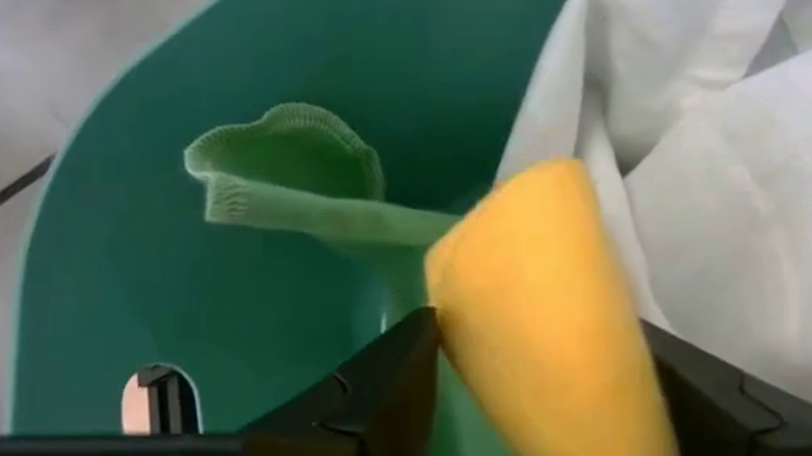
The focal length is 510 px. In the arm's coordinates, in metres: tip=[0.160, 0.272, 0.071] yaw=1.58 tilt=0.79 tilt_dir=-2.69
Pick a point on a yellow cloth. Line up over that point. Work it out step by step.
Yellow cloth: at (562, 350)
Where the gripper would land: (526, 333)
Offset right in the picture ~ 0.016 m
Offset up in the picture ~ -0.008 m
Picture right, in the arm's axes = (cos(yaw), sin(yaw)) = (cos(1.58), sin(1.58)) = (-0.009, 1.000)
Picture up, in the arm's axes = (-sin(yaw), cos(yaw)) = (-1.000, -0.009)
Move = offset right * picture right + offset up * picture up = 0.016 * (-0.009, 1.000) + (-0.008) * (-1.000, -0.009) = (0.008, 0.016) m
Target = tip + move = (0.160, 0.272) + (0.008, 0.016) = (0.168, 0.288) m
Length of the move = sqrt(0.008**2 + 0.016**2) = 0.018 m
Lined up before the move (within 0.02 m)? 0.018 < 0.02, so yes
